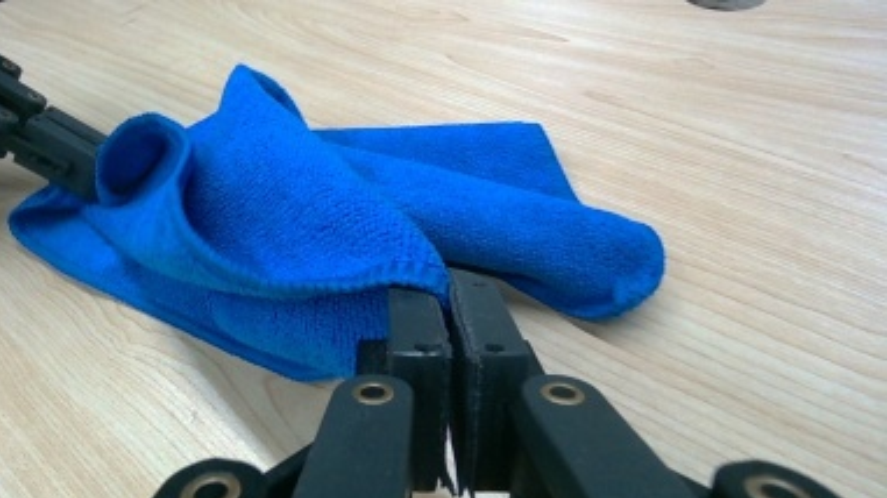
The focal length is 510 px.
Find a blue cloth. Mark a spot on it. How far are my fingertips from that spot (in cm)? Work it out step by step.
Where the fingertips would meet: pixel (432, 308), depth ≈ 11.2 cm
Blue cloth: pixel (436, 191), depth ≈ 18.1 cm
Ahead = object depth - fingertip depth = 18.1 - 11.2 = 6.9 cm
Right of the fingertips ≈ 0.7 cm
Down from the fingertips ≈ -3.7 cm
Straight-line distance = √(ahead² + right² + down²) = √(6.9² + 0.7² + (-3.7)²) = 7.9 cm
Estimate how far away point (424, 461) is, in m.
0.08
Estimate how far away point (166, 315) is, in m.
0.20
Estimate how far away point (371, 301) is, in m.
0.11
